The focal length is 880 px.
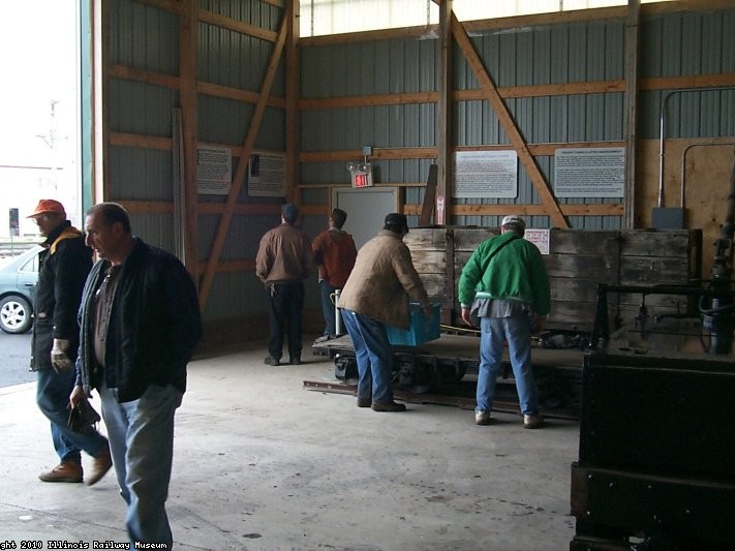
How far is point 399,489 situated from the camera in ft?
20.5

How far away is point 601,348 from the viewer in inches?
149

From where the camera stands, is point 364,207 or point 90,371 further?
point 364,207

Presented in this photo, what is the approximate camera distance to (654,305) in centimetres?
1023

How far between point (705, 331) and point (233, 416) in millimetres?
5123

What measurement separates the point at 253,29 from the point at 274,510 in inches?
378

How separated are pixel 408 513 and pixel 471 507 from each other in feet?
1.45

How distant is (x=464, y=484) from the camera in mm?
6354

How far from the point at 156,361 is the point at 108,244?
653 mm

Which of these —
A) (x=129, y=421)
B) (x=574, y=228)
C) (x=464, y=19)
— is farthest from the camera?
(x=464, y=19)

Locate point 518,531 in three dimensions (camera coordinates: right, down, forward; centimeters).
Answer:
(92, 157, 537)

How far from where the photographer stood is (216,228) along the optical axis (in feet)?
42.9

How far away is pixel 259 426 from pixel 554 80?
7088 mm

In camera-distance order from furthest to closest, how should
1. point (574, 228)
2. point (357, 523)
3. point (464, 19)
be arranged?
1. point (464, 19)
2. point (574, 228)
3. point (357, 523)

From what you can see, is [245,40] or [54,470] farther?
[245,40]

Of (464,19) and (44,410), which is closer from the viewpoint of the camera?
(44,410)

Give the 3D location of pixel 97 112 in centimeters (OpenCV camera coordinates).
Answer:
(-332, -201, 1089)

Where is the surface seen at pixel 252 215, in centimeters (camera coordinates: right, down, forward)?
(-180, -94, 1386)

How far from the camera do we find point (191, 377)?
10.6 metres

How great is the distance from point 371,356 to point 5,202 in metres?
22.9

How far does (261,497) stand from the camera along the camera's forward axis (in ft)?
19.7

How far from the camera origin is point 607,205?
479 inches

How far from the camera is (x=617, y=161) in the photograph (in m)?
12.1
